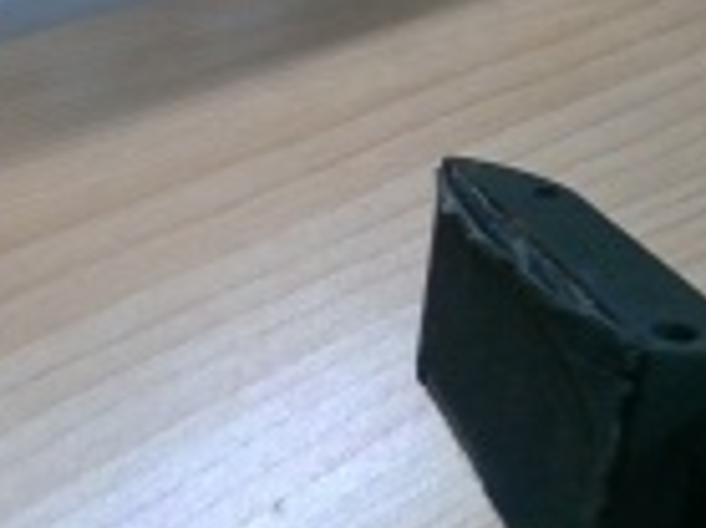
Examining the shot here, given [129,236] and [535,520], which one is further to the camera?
[129,236]

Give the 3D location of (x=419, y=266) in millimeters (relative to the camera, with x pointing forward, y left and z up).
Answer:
(261, -14, 0)

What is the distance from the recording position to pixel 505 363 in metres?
0.099

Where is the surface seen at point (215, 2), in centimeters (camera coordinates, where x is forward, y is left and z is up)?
(30.3, 3.8, 7.2)

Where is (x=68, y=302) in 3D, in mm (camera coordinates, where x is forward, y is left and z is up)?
(223, 59, -8)

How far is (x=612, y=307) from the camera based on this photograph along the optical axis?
0.283ft

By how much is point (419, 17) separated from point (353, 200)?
81 millimetres

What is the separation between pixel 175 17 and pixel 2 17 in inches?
1.94

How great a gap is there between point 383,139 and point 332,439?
92 millimetres

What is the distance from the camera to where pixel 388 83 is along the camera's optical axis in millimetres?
301

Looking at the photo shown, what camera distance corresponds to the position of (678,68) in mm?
344

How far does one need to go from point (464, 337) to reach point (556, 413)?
0.018 metres

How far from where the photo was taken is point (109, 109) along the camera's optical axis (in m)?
0.263

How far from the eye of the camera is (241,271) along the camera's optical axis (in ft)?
0.797

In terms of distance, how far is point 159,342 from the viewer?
0.735 feet

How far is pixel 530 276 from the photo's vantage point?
9.4 cm

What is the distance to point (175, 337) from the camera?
0.741 feet

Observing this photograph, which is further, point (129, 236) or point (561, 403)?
point (129, 236)

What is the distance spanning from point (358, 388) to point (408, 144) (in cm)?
7.9

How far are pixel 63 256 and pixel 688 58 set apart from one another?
0.206m
